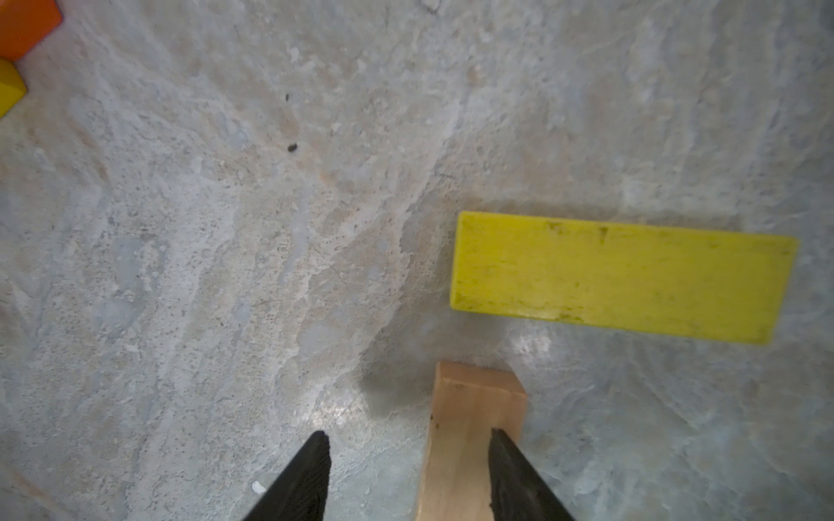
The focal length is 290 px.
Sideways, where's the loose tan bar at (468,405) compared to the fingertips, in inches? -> 0.8 right
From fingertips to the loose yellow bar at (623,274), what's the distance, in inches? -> 3.3
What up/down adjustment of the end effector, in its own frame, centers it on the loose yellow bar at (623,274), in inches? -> 2.0 up
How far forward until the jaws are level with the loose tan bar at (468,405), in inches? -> 0.3
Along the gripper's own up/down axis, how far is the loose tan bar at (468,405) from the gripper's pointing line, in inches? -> 0.3 up
